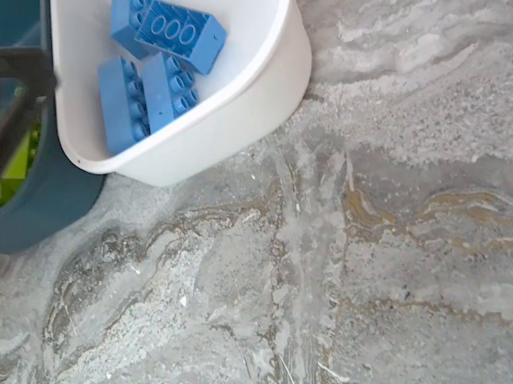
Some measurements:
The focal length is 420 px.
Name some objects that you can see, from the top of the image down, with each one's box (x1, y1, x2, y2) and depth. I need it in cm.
blue toy brick: [141, 53, 198, 133], 26.8 cm
blue toy brick: [98, 56, 150, 154], 28.2 cm

